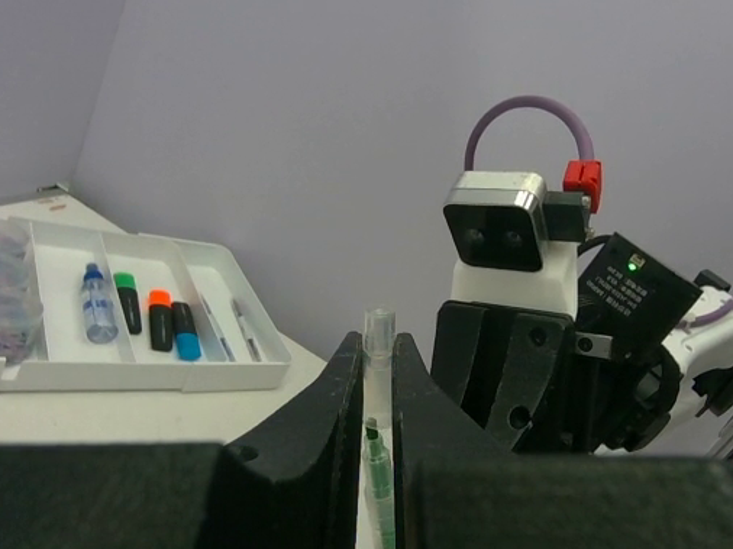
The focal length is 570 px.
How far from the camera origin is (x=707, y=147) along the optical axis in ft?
2.080

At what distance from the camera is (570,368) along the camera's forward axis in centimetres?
23.1

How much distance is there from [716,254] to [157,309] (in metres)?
0.693

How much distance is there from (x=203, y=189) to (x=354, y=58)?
0.304 meters

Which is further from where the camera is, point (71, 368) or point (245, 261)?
point (245, 261)

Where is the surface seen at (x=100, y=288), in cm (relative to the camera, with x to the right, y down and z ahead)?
(-31.6, 1.7, 69.2)

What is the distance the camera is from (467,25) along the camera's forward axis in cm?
69.1

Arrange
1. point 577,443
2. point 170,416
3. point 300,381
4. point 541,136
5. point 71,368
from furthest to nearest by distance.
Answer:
point 300,381
point 541,136
point 170,416
point 71,368
point 577,443

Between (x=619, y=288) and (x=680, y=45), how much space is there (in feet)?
1.597

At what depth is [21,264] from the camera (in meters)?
0.624

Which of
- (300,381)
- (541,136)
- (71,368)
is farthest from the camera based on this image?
(300,381)

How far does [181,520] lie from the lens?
0.033 meters

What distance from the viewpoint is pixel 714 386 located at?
1.655ft

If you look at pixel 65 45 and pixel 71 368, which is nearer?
pixel 71 368

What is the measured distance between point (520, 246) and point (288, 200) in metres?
0.626

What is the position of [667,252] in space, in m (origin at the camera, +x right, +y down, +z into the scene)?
(0.375, -0.027, 0.678)

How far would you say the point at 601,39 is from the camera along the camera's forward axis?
25.38 inches

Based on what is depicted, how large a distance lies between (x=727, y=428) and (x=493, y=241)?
0.644 meters

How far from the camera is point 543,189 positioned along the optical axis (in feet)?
0.765

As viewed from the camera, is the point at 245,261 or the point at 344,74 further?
the point at 245,261

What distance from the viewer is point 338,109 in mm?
774

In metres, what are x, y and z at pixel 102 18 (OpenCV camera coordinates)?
(-0.369, -0.359, 0.814)

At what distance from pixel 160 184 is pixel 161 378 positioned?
1.271 feet
